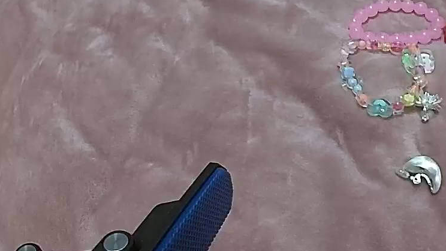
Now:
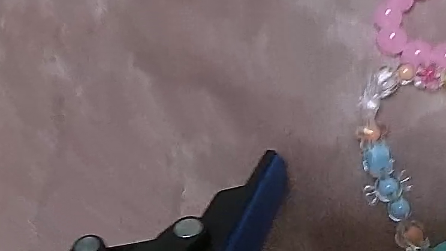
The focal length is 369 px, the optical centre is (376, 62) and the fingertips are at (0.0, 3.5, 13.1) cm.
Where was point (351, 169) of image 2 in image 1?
[335, 77]
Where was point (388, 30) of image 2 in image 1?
[354, 28]
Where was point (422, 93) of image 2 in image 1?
[369, 52]
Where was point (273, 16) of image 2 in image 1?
[298, 21]
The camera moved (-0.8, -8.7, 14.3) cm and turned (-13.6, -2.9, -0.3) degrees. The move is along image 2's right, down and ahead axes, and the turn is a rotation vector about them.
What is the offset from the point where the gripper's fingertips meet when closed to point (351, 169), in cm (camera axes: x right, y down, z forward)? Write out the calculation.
Same point in image 1: (335, 77)
Lens distortion: small
With the camera's turn undone = (335, 77) rotated by (13.6, 2.9, 0.3) degrees = (353, -12)
Shift in y = -12 - 169 = -181 px
Pixels from centre = -12 - 62 = -74 px
Depth = (focal length * move down - pixels from centre * move ahead) / shift = (369 * (-8.7) - (-74) * 14.3) / (-181) = (-3210.3 - (-1058.2)) / (-181) = -2152.1 / (-181) = 11.9 cm
Right of the camera = (x - centre x) * depth / focal length = (351 - 376) * 11.9 / 369 = -0.8 cm
Down from the camera = (y - centre y) * depth / focal length = (169 - 62) * 11.9 / 369 = 3.5 cm
From the fingertips = (right, down, depth) - fingertips = (-0.8, 3.5, 11.9) - (0.0, 3.5, 13.1) = (-0.8, 0.0, -1.2) cm
Would closing now pinch that exact spot? yes
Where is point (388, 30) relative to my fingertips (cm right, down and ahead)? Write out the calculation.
Same point in image 1: (354, 28)
Lens distortion: small
With the camera's turn undone = (354, 28) rotated by (13.6, 2.9, 0.3) degrees = (373, -64)
Shift in y = -64 - 30 = -94 px
Pixels from centre = -64 - 62 = -126 px
Depth = (focal length * move down - pixels from centre * move ahead) / shift = (369 * (-8.7) - (-126) * 14.3) / (-94) = (-3210.3 - (-1801.8)) / (-94) = -1408.5 / (-94) = 15.0 cm
Right of the camera = (x - centre x) * depth / focal length = (388 - 376) * 15.0 / 369 = 0.5 cm
Down from the camera = (y - centre y) * depth / focal length = (30 - 62) * 15.0 / 369 = -1.3 cm
From the fingertips = (right, down, depth) - fingertips = (0.5, -1.3, 15.0) - (0.0, 3.5, 13.1) = (0.5, -4.8, 1.9) cm
Would closing now pinch that exact spot? no
